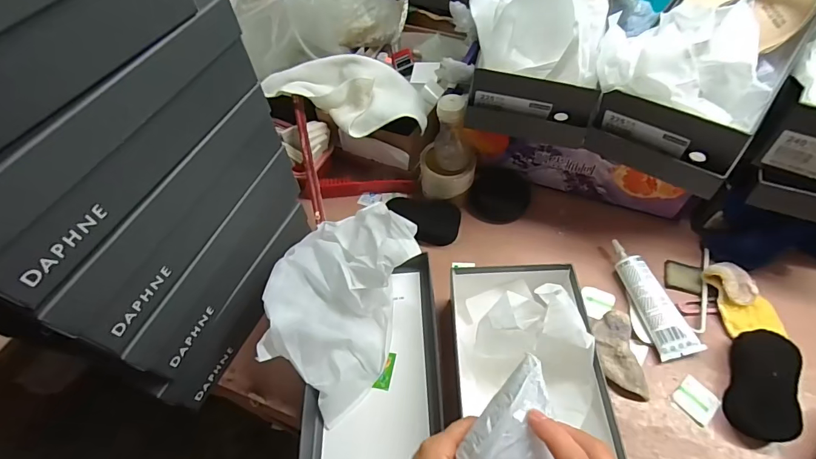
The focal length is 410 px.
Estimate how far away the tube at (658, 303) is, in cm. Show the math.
Edge pixels: (611, 240), (693, 354)
Physical span ≈ 19.5 cm
Span in the image = √((693 − 611)² + (354 − 240)²) = 140 px
Distance = focal length × physical span / span in the image = 410 × 19.5 / 140 = 57.1 cm
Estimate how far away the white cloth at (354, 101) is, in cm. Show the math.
Edge pixels: (283, 70), (422, 135)
Physical span ≈ 25.2 cm
Span in the image = √((422 − 283)² + (135 − 70)²) = 153 px
Distance = focal length × physical span / span in the image = 410 × 25.2 / 153 = 67.5 cm
